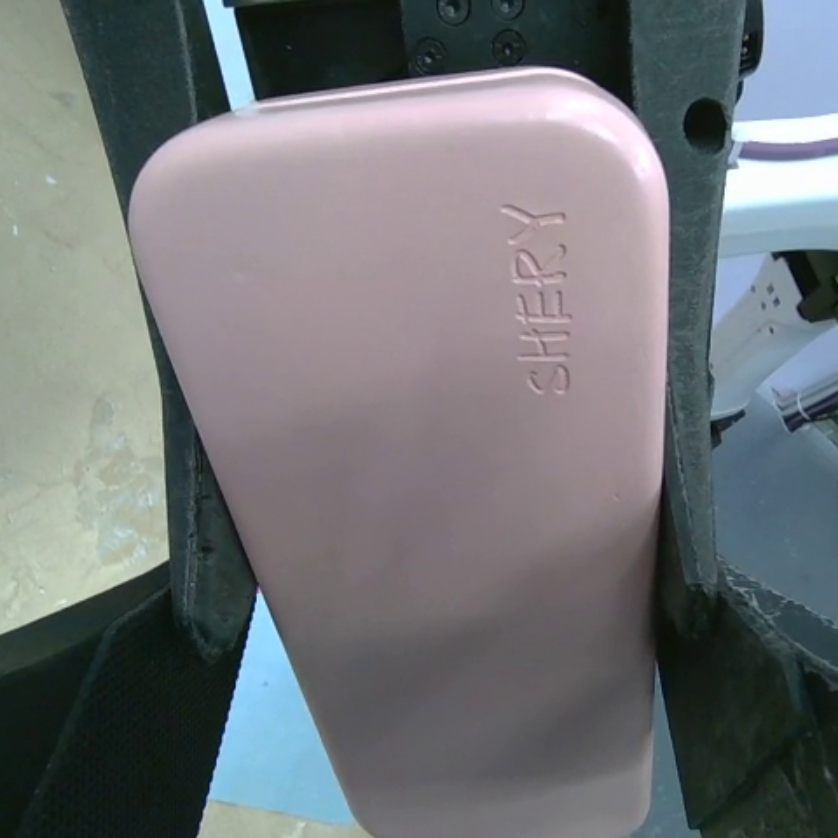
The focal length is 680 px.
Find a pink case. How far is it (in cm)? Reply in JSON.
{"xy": [404, 280], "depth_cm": 8.7}
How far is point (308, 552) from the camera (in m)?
0.11
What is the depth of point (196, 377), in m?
0.09
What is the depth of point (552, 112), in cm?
7.7
